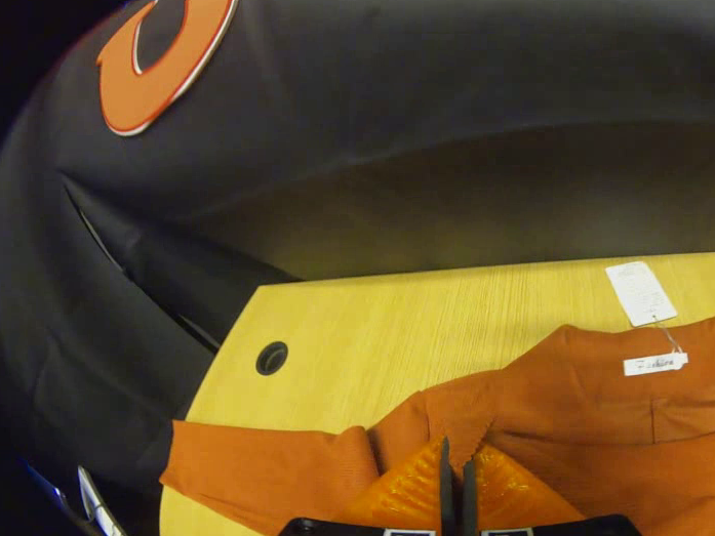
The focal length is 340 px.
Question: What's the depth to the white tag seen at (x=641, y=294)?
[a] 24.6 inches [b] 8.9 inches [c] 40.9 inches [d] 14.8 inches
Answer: [b]

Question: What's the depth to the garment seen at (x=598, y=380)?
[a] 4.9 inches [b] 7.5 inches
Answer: [b]

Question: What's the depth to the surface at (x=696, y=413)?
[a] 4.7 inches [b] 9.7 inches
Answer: [a]

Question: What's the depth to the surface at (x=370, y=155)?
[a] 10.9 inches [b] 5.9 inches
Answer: [a]

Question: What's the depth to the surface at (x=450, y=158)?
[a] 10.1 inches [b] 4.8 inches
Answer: [a]

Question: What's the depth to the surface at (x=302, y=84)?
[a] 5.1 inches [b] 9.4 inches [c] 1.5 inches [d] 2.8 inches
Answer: [b]

